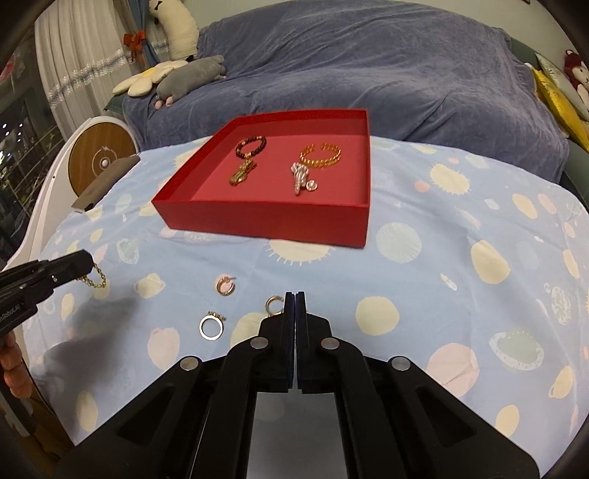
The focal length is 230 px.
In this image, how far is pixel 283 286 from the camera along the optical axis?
18.9cm

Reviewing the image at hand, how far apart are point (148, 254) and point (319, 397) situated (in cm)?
24.3

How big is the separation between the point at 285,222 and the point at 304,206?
0.028m

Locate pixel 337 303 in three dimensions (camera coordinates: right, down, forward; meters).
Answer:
(0.034, 0.051, 0.173)

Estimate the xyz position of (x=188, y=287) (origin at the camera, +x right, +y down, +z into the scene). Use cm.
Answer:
(-10.4, 4.7, 20.1)

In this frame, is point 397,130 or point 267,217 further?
point 397,130

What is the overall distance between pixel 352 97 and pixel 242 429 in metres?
0.819

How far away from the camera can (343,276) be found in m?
0.187

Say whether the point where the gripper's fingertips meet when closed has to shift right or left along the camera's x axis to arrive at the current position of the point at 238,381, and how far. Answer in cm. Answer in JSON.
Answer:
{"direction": "left", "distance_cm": 1.9}

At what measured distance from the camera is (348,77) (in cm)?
66.5

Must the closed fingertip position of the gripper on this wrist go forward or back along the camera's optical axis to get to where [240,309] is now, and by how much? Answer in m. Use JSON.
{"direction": "forward", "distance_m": 0.051}

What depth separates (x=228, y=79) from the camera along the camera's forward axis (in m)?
0.972

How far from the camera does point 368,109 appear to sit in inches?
25.07

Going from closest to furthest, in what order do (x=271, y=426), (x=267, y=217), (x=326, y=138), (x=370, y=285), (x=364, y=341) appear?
1. (x=271, y=426)
2. (x=364, y=341)
3. (x=370, y=285)
4. (x=267, y=217)
5. (x=326, y=138)

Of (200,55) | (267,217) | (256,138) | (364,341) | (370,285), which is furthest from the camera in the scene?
(200,55)

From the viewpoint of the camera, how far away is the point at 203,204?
0.206 meters

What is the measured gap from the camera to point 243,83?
0.837 metres

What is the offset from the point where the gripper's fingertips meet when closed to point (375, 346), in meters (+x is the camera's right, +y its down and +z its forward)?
(0.057, 0.042, 0.015)

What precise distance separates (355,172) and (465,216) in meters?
0.149

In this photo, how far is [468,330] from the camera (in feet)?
0.433

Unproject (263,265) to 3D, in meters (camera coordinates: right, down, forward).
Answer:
(-0.029, 0.024, 0.205)

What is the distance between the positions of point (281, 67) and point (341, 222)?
44.39 inches

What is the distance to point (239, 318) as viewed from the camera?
17.5cm

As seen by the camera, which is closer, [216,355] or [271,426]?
[271,426]

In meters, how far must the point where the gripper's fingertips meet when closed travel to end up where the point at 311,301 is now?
0.051

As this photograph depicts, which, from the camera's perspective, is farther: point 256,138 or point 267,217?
point 256,138

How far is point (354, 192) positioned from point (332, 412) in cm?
21.9
